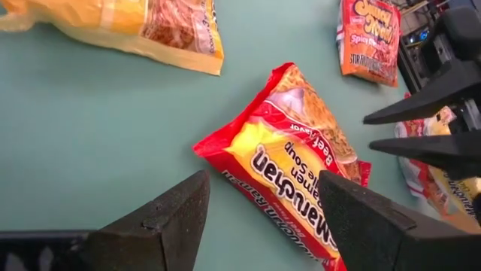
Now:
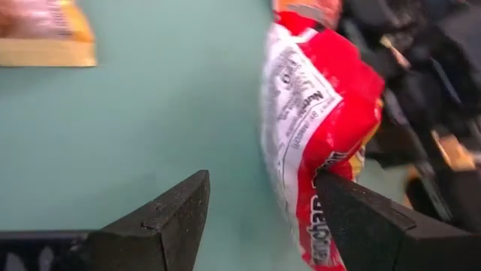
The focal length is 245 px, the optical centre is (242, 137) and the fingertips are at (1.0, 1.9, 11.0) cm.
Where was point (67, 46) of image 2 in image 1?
[210, 60]
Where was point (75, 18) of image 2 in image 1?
[217, 41]
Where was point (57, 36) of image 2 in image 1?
[208, 52]
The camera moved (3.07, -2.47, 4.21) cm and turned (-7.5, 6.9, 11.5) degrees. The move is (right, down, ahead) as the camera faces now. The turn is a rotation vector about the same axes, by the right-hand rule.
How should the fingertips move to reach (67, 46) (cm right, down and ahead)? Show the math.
In image 1: (210, 60)
Lens distortion: small
Corrected for the turn = (210, 60) rotated by (7.5, -6.9, -11.5) degrees = (158, 32)
Shift in x = 158 − 67 = 91 px
Pixels from centre = 158 − 242 = -84 px
Depth = (focal length × move right − pixels from centre × move ahead) ÷ shift = (245 × 3.07 − (-84) × 4.21) ÷ 91 = (752.15 − (-353.64)) ÷ 91 = 1105.79 ÷ 91 = 12.2 cm
Right of the camera ≈ -8.9 cm
Down from the camera ≈ -4.6 cm
Offset = (right, down, depth) − fingertips = (-8.9, -4.6, 12.2) − (1.0, 1.9, 11.0) = (-9.9, -6.5, 1.2) cm
Between the fingers? no
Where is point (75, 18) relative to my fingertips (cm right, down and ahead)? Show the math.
In image 1: (217, 41)
Lens distortion: small
Corrected for the turn = (217, 41) rotated by (7.5, -6.9, -11.5) degrees = (160, 10)
Shift in x = 160 − 75 = 85 px
Pixels from centre = 160 − 242 = -82 px
Depth = (focal length × move right − pixels from centre × move ahead) ÷ shift = (245 × 3.07 − (-82) × 4.21) ÷ 85 = (752.15 − (-345.22)) ÷ 85 = 1097.37 ÷ 85 = 12.9 cm
Right of the camera ≈ -8.9 cm
Down from the camera ≈ -6.4 cm
Offset = (right, down, depth) − fingertips = (-8.9, -6.4, 12.9) − (1.0, 1.9, 11.0) = (-9.9, -8.3, 1.9) cm
Between the fingers? no
